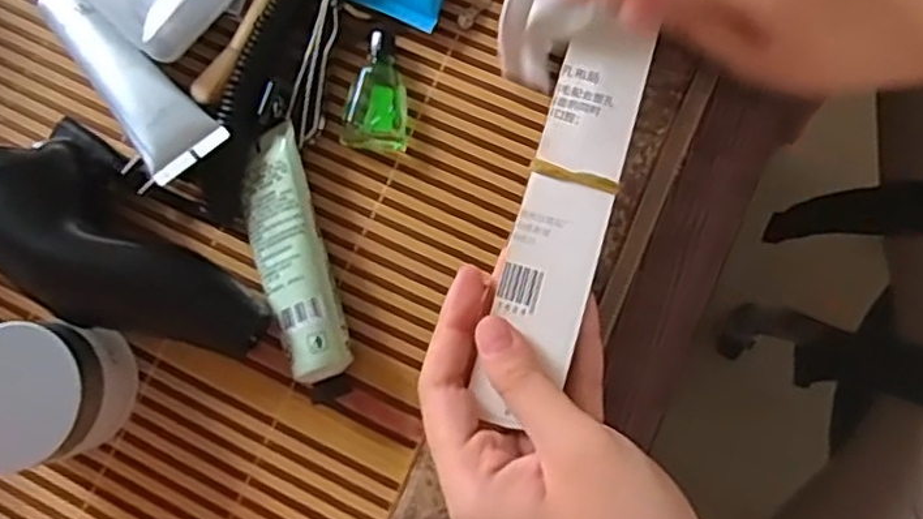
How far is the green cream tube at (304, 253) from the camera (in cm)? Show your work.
Edge pixels: (265, 133), (331, 380)
Actual size ≈ 10.4 cm
Apparent size = sqrt((331 - 265)^2 + (380 - 133)^2) = 256 px
Focal length ≈ 790 px
Distance = focal length * actual size / apparent size = 790 * 10.4 / 256 = 32.1 cm
